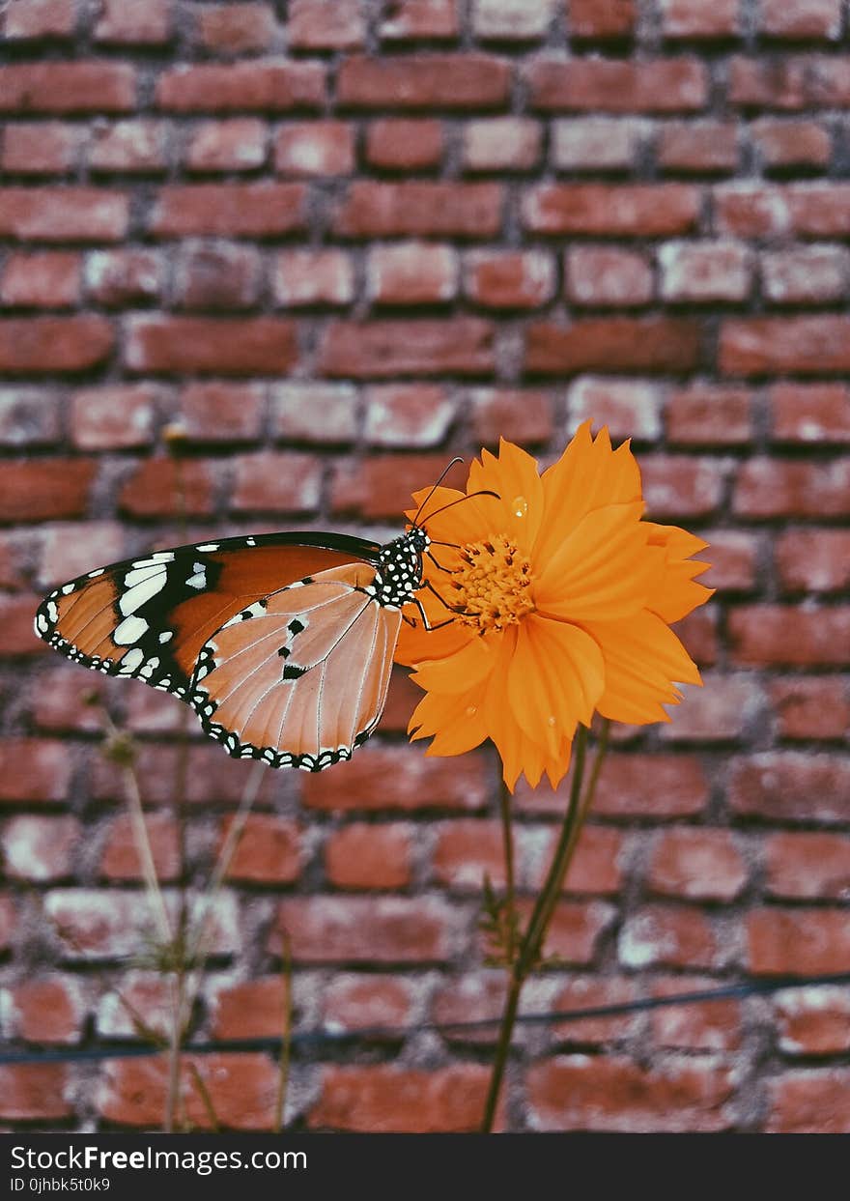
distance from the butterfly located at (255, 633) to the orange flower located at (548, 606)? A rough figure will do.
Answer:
They're about 46 mm apart.
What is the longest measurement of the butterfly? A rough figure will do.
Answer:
Probably 54 mm.
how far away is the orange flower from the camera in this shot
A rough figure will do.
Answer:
The depth is 143 mm.
